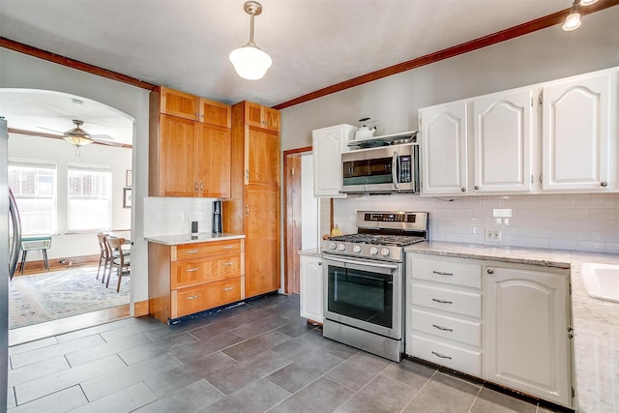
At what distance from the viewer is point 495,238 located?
103 inches

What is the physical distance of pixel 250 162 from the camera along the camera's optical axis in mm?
4094

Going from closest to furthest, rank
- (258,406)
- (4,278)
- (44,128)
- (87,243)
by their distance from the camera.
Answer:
(4,278) < (258,406) < (44,128) < (87,243)

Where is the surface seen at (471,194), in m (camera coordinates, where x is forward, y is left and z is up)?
(2.51, -1.32, 0.09)

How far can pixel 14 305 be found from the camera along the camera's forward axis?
4051 mm

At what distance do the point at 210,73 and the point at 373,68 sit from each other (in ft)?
5.76

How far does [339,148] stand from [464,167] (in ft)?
4.19

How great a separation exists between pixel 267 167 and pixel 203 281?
1.72 m

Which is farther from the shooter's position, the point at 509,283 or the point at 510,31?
the point at 510,31

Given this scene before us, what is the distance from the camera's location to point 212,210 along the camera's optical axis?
438cm

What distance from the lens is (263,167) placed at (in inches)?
168

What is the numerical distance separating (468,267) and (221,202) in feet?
10.7

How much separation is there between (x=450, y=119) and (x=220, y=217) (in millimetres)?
3106

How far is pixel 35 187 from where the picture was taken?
245 inches

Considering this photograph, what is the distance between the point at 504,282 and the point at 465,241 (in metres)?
0.72

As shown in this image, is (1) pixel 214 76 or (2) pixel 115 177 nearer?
(1) pixel 214 76

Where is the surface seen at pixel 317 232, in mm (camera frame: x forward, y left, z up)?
(4352, -116, -369)

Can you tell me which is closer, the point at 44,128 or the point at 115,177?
the point at 44,128

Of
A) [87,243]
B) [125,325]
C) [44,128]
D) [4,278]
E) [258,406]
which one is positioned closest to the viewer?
[4,278]

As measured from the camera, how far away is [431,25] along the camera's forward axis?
2.48 metres

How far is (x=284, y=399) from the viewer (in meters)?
2.04

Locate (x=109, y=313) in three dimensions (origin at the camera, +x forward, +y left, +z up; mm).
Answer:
(3697, 2399, -1290)

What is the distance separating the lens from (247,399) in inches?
80.3
